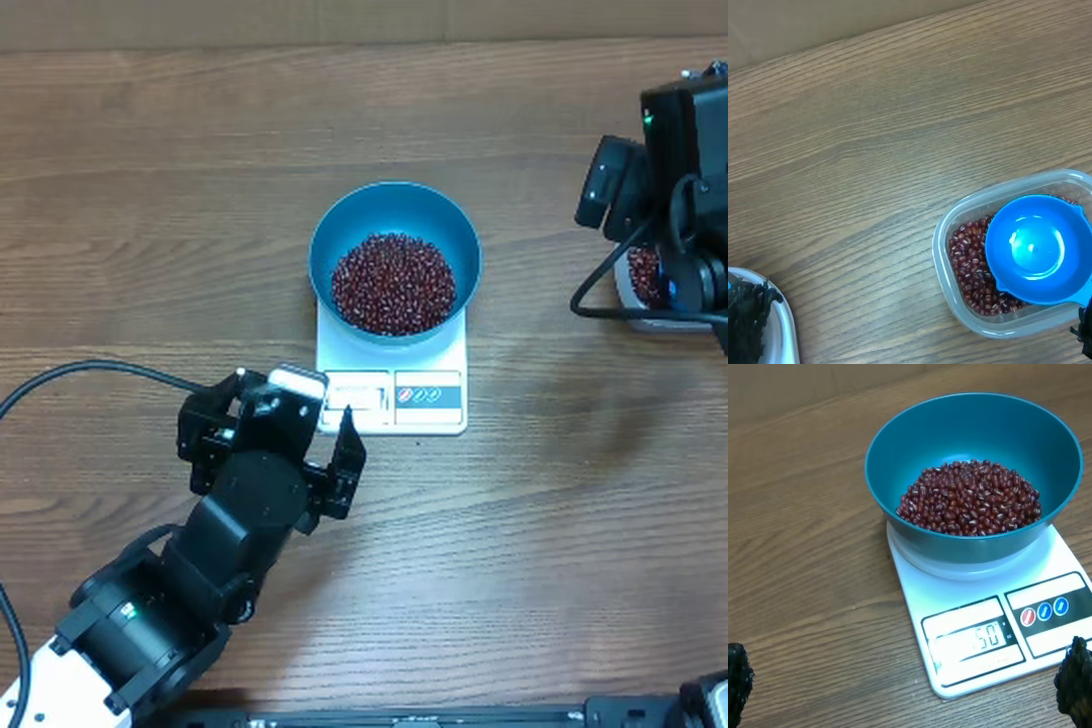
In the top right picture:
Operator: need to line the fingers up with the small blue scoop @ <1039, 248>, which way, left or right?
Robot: right
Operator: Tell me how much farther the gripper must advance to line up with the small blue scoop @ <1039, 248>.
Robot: 0.17m
